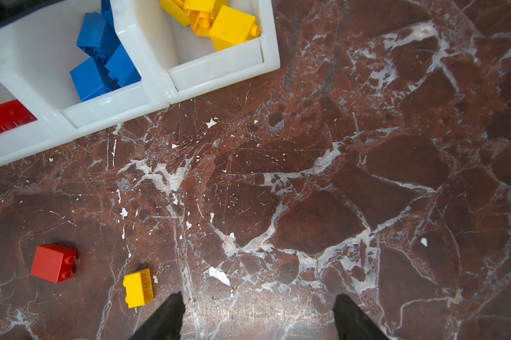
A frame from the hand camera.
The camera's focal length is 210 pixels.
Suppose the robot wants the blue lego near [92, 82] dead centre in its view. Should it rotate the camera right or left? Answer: left
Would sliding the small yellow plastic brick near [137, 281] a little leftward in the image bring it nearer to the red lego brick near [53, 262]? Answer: yes
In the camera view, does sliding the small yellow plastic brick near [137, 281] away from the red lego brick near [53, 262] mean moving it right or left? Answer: right
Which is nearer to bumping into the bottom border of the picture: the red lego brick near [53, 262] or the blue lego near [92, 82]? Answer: the red lego brick
